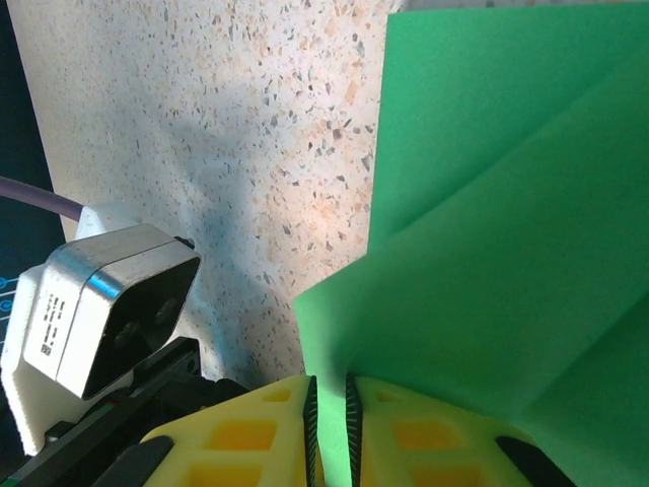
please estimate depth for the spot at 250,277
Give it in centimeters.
Around 16.2 centimeters.

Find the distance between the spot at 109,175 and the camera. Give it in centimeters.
29.5 centimeters.

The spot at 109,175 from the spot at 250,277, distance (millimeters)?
It's about 199 millimeters.

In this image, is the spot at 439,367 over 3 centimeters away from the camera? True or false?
True

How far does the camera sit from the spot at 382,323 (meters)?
0.083 meters, roughly.

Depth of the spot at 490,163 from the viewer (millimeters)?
69 millimeters or so.

